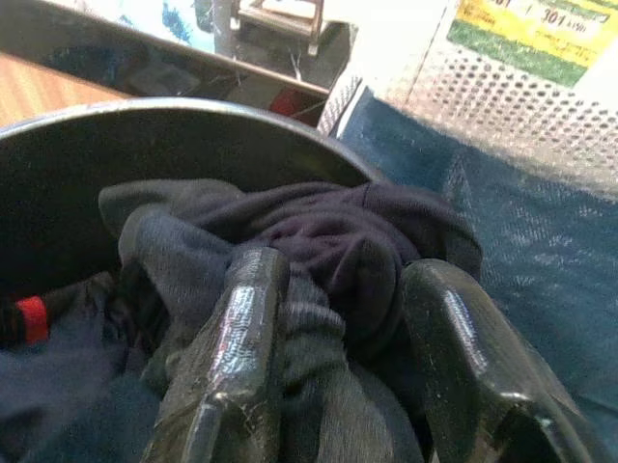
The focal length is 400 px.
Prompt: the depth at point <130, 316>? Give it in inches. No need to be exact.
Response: 10

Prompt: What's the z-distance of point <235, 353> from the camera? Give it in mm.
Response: 62

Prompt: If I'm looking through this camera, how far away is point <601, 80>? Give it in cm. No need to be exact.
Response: 23

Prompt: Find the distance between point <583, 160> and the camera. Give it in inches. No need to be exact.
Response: 11

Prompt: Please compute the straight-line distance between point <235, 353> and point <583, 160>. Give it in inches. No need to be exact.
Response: 12

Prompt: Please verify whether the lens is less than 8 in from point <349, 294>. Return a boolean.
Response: true

